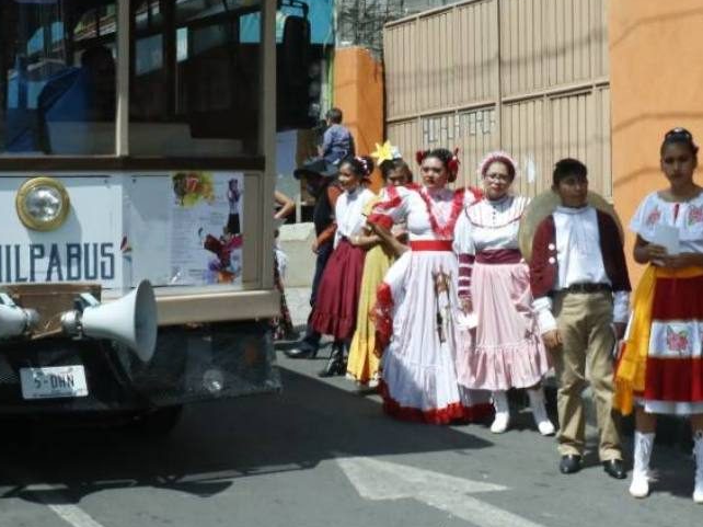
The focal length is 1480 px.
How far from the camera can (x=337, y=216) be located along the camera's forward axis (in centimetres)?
1189

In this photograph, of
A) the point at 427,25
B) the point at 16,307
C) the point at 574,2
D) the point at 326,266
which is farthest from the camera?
the point at 427,25

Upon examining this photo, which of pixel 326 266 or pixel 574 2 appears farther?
pixel 574 2

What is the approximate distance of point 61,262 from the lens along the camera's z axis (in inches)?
297

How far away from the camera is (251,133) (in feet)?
27.0

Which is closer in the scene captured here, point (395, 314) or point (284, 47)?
point (284, 47)

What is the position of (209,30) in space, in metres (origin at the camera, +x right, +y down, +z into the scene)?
(-0.78, -1.28, 8.06)

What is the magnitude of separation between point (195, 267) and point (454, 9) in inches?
397

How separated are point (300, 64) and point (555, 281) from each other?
1.91 m

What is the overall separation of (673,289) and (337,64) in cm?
1221

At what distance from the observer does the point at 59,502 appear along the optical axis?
742cm

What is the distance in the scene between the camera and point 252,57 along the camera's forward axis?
8258 mm

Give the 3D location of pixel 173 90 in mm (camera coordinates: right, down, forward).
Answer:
(-964, -937, 7971)

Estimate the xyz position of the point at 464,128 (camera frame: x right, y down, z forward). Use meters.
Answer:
(1.32, -1.57, 17.21)

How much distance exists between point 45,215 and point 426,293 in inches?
132

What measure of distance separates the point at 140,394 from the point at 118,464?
92 centimetres

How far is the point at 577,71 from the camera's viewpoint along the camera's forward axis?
14.7 metres

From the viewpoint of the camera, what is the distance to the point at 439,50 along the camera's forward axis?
17700mm

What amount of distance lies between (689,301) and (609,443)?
1109mm

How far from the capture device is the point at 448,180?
10183 mm

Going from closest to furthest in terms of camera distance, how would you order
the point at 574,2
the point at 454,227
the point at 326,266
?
the point at 454,227, the point at 326,266, the point at 574,2

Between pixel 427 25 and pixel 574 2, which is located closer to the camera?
pixel 574 2

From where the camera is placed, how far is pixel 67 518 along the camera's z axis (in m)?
7.07
